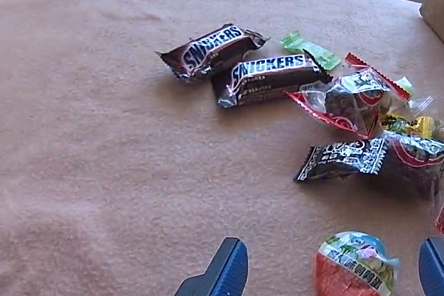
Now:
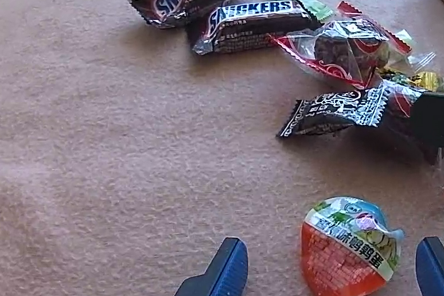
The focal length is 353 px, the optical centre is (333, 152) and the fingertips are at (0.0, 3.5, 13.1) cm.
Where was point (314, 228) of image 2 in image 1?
[326, 258]
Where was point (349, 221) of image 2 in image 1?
[355, 251]
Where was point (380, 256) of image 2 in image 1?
[379, 279]
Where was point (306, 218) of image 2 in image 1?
[320, 250]
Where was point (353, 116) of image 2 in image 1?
[358, 165]
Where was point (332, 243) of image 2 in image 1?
[340, 269]
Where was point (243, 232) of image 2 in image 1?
[268, 260]
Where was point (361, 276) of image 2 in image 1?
out of view
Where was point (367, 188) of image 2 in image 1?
[371, 223]
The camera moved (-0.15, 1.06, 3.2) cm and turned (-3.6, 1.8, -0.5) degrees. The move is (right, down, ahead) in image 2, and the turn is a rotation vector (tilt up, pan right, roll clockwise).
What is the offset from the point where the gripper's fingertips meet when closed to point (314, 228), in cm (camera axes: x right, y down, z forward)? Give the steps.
Same point in image 1: (326, 258)
Lens distortion: small
Corrected for the turn = (326, 258) rotated by (3.6, -1.8, 0.5) degrees = (314, 234)
Disparity in y = 234 - 228 = 6 px, too small to triangulate
Depth by eye ≈ 13.3 cm
Right of the camera = (x - centre x) × depth / focal length = (314 - 333) × 13.3 / 353 = -0.7 cm
Down from the camera = (y - centre y) × depth / focal length = (228 - 152) × 13.3 / 353 = 2.9 cm
Offset = (right, down, depth) - fingertips = (-0.7, 2.9, 13.3) - (0.0, 3.5, 13.1) = (-0.7, -0.6, 0.2) cm
Between the fingers? yes
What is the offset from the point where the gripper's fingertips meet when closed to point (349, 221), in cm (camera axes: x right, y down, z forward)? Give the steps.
Same point in image 1: (355, 251)
Lens distortion: small
Corrected for the turn = (355, 251) rotated by (3.6, -1.8, 0.5) degrees = (343, 227)
Disparity in x = 343 - 349 = -6 px, too small to triangulate
Depth by eye ≈ 13.5 cm
Right of the camera = (x - centre x) × depth / focal length = (349 - 333) × 13.5 / 353 = 0.6 cm
Down from the camera = (y - centre y) × depth / focal length = (221 - 152) × 13.5 / 353 = 2.6 cm
Offset = (right, down, depth) - fingertips = (0.6, 2.6, 13.5) - (0.0, 3.5, 13.1) = (0.6, -0.9, 0.4) cm
Between the fingers? maybe
